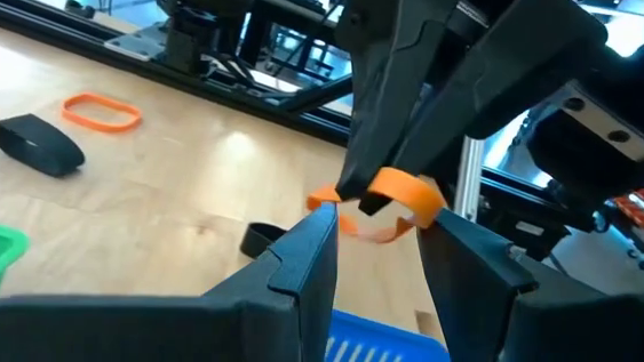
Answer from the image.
<question>For the green basket at column 2, row 242, what's the left/right correction for the gripper?</question>
<answer>left: 141mm</answer>
<question>fingertips to the green basket at column 2, row 242, forward component along the approach axis only?</question>
<answer>about 25mm</answer>
<question>depth from camera for the blue basket at column 366, row 340</question>
<answer>about 178mm</answer>
<question>you need to point at the green basket at column 2, row 242 - up or down in your camera picture?</question>
<answer>down</answer>
